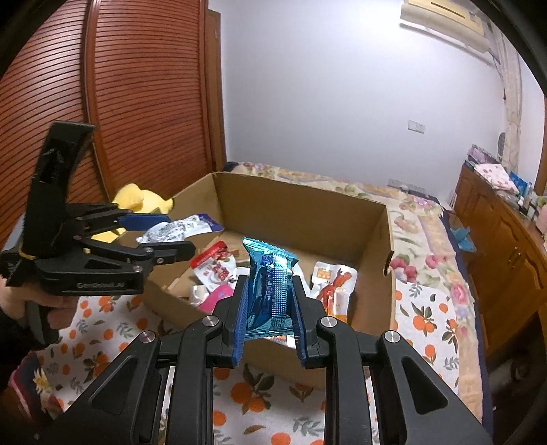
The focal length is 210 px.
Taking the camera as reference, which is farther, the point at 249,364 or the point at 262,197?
the point at 262,197

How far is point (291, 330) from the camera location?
0.109 metres

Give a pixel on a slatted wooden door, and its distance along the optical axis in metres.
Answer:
(137, 103), 0.672 metres

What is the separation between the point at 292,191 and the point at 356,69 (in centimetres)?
182.2

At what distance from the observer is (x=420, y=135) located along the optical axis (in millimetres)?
1425

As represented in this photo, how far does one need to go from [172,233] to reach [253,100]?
2131 millimetres

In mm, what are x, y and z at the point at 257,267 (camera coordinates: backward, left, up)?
(-117, 6, -23)

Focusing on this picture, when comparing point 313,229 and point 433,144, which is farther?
point 433,144

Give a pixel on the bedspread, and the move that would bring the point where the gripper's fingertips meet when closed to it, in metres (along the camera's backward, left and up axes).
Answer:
(256, 394), offset (-0.055, 0.014, -0.154)

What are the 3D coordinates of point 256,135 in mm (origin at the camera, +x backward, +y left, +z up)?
(-2101, 117, 981)

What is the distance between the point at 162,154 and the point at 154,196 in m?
0.342

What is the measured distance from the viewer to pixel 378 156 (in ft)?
5.678

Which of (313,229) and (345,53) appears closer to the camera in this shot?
(313,229)

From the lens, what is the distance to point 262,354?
0.157m

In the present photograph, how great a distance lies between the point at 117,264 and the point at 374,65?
6.874 feet

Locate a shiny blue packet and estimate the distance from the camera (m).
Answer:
(268,260), 0.116 m

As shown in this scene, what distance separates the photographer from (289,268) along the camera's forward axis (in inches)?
4.53

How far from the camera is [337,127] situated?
174.1 centimetres

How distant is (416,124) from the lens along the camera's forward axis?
1.387m

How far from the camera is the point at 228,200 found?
39.3 centimetres
